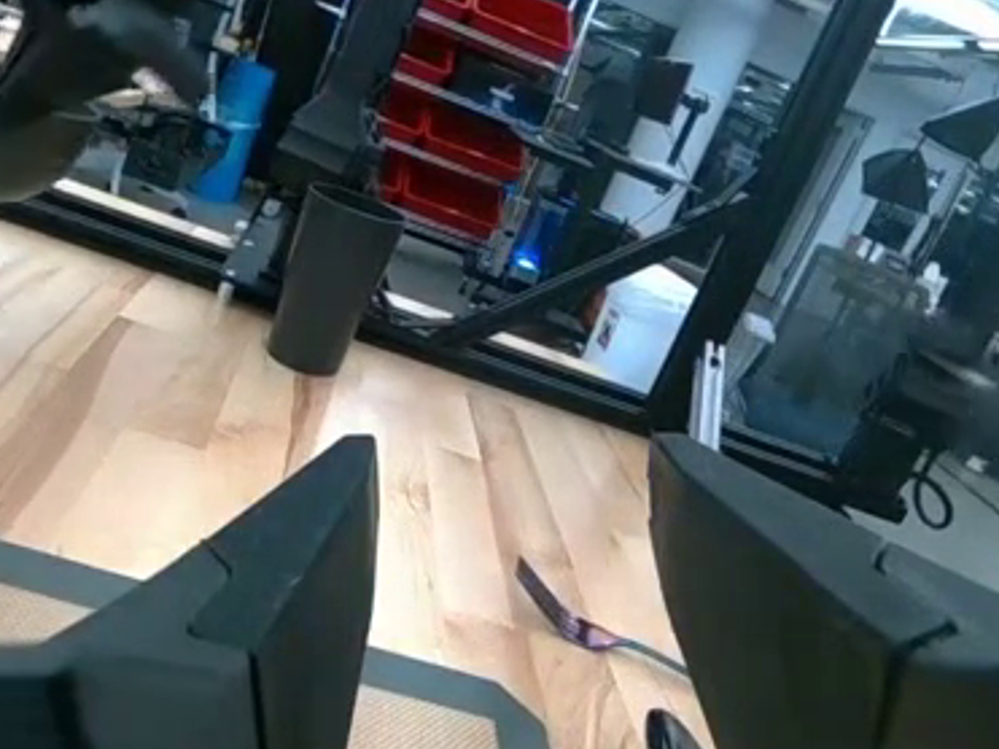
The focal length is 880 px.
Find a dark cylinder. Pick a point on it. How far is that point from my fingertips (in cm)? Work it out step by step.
Where the fingertips would meet: at (521, 481), depth ≈ 11.0 cm
Dark cylinder: at (346, 224), depth ≈ 63.1 cm
Ahead = object depth - fingertip depth = 63.1 - 11.0 = 52.1 cm
Right of the fingertips ≈ -7.8 cm
Down from the fingertips ≈ -9.4 cm
Total distance = √(ahead² + right² + down²) = √(52.1² + (-7.8)² + (-9.4)²) = 53.5 cm
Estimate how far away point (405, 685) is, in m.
0.377
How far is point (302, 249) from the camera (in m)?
0.645
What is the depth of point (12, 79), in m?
0.438
